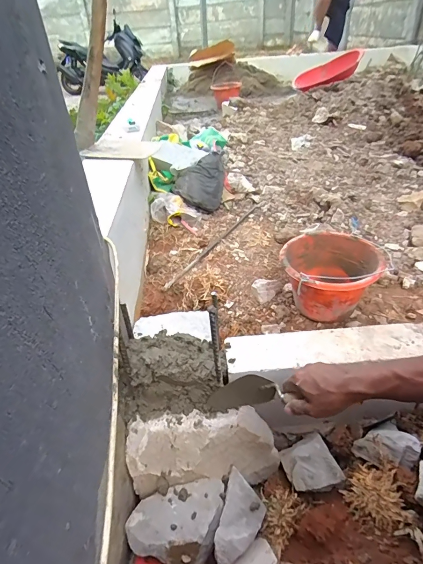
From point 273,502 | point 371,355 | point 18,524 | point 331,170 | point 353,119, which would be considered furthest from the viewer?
point 353,119

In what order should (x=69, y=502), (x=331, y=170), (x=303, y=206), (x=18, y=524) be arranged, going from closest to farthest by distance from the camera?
1. (x=18, y=524)
2. (x=69, y=502)
3. (x=303, y=206)
4. (x=331, y=170)

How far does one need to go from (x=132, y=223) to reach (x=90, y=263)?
0.466 m

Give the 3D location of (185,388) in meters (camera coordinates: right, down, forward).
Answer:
(-0.052, 0.210, 0.685)

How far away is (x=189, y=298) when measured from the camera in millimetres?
1028

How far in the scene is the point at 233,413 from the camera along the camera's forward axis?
0.680 metres

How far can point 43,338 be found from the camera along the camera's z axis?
0.376 metres

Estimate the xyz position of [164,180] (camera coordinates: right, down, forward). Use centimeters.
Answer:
(-19.0, -40.9, 139.9)

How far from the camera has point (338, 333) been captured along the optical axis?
0.745 meters

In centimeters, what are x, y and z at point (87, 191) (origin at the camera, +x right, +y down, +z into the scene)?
(-20.6, -15.0, 57.4)

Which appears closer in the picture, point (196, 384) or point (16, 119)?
point (16, 119)

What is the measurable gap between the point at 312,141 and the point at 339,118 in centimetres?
23.5

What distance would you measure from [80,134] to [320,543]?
1226mm

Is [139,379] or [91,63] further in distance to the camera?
[91,63]

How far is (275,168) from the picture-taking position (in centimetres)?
151.7

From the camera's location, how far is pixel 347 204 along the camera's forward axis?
3.974 ft

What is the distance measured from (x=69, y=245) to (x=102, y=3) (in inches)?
30.70

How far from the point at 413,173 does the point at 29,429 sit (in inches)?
60.80

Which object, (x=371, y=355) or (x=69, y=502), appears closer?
(x=69, y=502)

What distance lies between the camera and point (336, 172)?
1425 mm

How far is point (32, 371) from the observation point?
34.7 cm

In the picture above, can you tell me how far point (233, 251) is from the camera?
1.145 meters

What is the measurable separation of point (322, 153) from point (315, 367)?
52.78 inches
